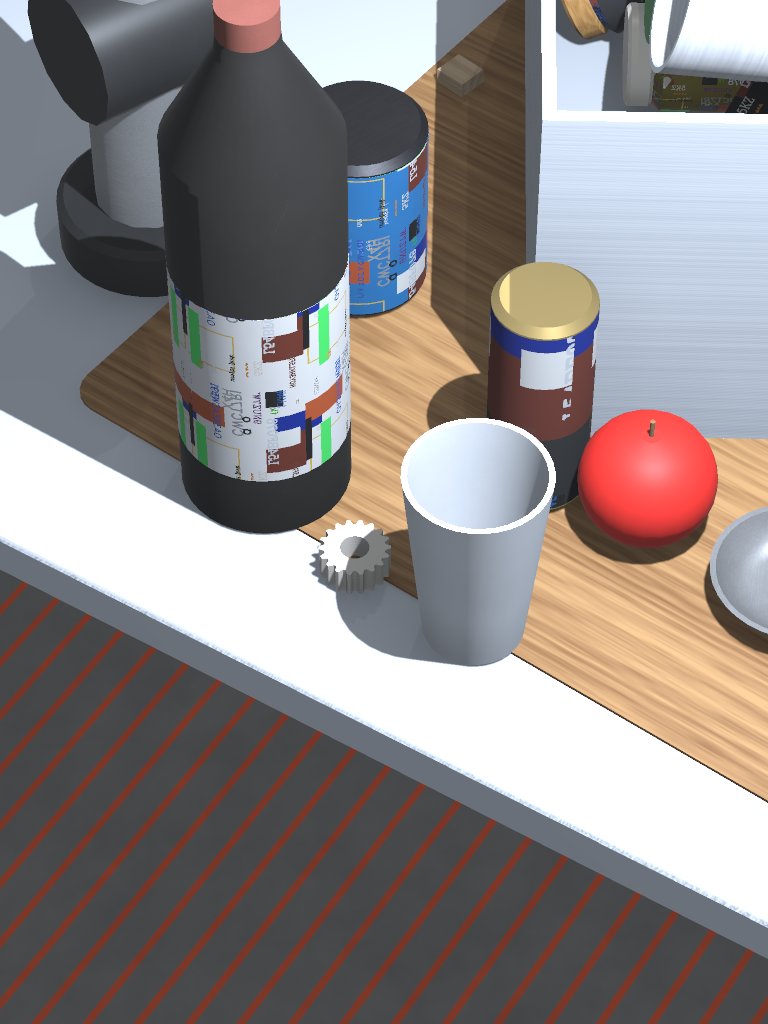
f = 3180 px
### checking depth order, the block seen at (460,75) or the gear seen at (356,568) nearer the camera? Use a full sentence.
Checking the block seen at (460,75) against the gear seen at (356,568), the one with less depth is the gear.

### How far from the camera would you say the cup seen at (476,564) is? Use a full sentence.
The range from the camera to the cup seen at (476,564) is 4.9 ft.

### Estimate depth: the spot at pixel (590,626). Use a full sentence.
As far as I can tell, the spot at pixel (590,626) is 5.2 ft from the camera.

